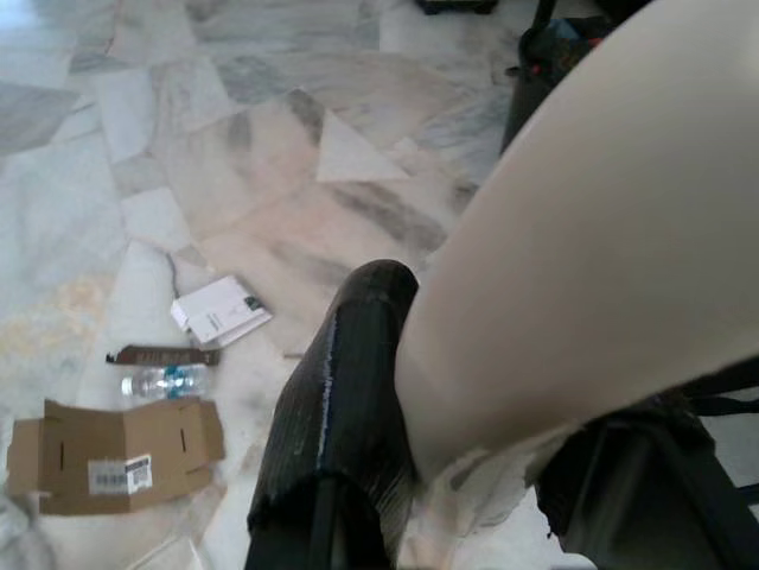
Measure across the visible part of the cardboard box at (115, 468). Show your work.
Actual size: about 15.0 cm
Edges: (114, 412), (116, 512)
Size in the image = sqrt((116 - 114)^2 + (512 - 412)^2) = 100 px
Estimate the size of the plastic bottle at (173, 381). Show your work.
Actual size: about 13.7 cm
Edges: (121, 385), (207, 380)
Size in the image = sqrt((207 - 121)^2 + (385 - 380)^2) = 86 px
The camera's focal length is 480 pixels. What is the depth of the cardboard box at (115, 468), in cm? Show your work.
Depth = focal length * actual size / size in the image = 480 * 15.0 / 100 = 72.0 cm
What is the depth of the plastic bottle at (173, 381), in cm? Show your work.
Depth = focal length * actual size / size in the image = 480 * 13.7 / 86 = 76.5 cm
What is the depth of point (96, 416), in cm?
74.3
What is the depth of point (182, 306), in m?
0.86
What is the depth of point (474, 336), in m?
0.08
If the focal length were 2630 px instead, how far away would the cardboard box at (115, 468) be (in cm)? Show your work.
Depth = focal length * actual size / size in the image = 2630 * 15.0 / 100 = 394.5 cm
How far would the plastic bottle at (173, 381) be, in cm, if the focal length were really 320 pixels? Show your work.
Depth = focal length * actual size / size in the image = 320 * 13.7 / 86 = 51.0 cm
